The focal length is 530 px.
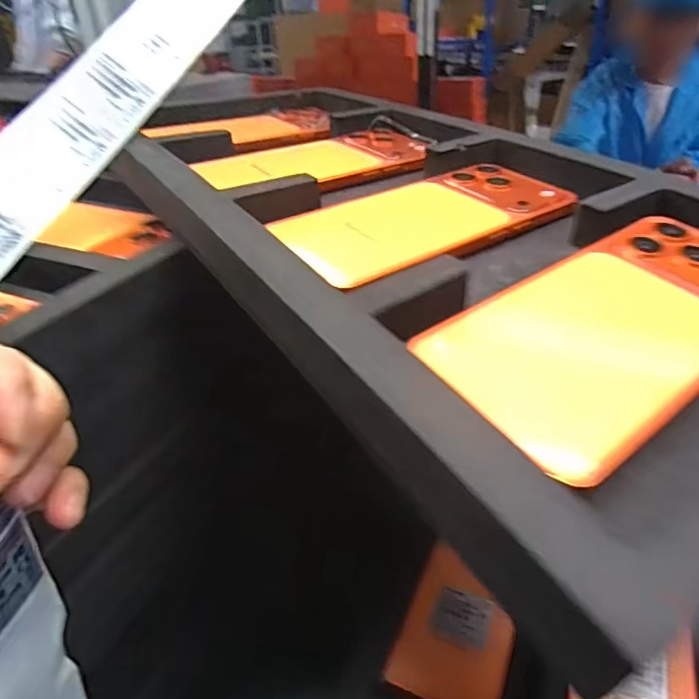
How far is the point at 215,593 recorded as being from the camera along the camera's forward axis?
38.2 centimetres

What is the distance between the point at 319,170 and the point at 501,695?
0.357 metres

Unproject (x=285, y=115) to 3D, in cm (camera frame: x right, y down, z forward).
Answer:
(-5.5, -20.7, 46.5)

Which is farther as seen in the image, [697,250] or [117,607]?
[117,607]

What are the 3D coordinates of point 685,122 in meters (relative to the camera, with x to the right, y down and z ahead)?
(0.957, -0.646, 1.405)

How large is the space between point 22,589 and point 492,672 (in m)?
0.286

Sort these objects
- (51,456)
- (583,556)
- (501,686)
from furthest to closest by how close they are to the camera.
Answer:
(501,686), (51,456), (583,556)

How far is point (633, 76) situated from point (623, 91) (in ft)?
0.148

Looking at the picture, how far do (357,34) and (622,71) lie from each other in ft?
2.354

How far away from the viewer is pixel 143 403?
0.290 metres

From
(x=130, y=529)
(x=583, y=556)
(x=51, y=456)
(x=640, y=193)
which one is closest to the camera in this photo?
(x=583, y=556)

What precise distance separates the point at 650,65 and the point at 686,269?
57.29 inches

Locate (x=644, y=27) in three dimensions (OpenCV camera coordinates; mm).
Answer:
(749, -817, 1257)

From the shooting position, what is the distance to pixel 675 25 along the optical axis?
1239 mm

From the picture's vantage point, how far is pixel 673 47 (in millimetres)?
1282

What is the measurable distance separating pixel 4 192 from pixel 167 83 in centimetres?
11.6

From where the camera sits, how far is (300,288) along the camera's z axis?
19.5 cm

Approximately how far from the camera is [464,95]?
4.489 feet

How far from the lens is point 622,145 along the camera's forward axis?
1.403m

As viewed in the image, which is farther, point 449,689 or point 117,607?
point 449,689

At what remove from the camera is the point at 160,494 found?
314mm

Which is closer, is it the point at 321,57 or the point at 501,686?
the point at 501,686

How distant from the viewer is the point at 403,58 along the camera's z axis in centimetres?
140.1
